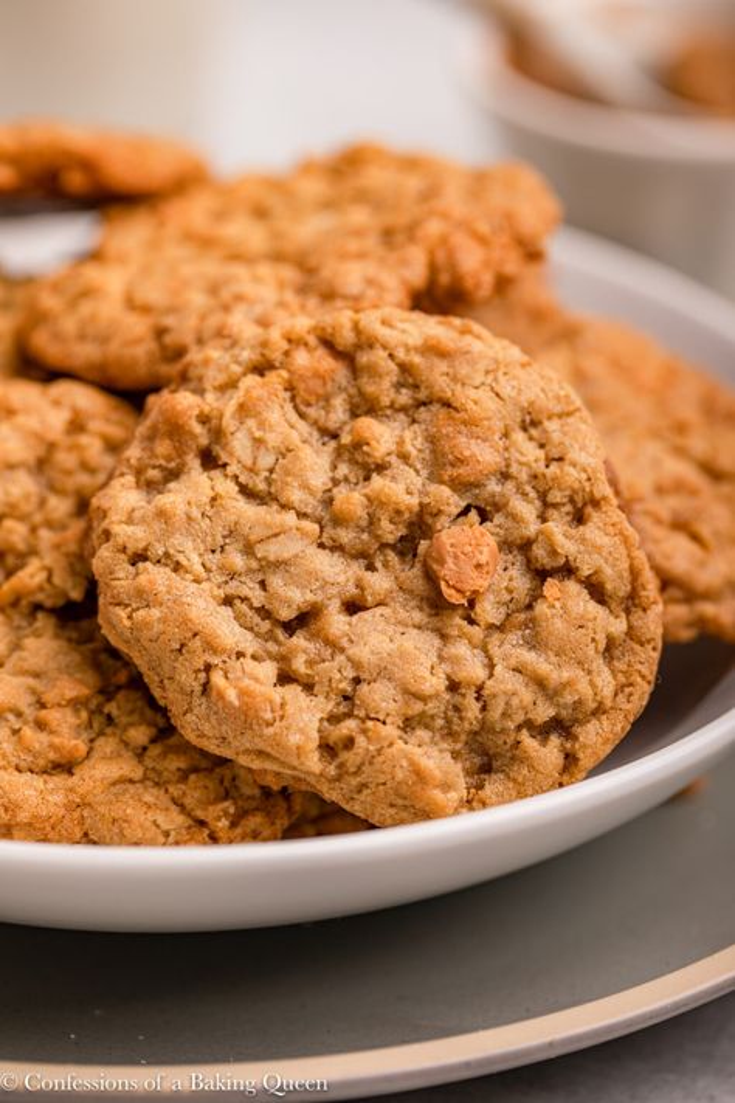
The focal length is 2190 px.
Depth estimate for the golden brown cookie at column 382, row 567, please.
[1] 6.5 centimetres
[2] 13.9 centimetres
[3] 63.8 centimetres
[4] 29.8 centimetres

4

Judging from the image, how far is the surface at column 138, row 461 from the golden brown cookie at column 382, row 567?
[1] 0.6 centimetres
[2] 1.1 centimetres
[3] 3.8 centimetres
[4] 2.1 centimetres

3

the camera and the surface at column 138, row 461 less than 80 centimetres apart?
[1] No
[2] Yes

2

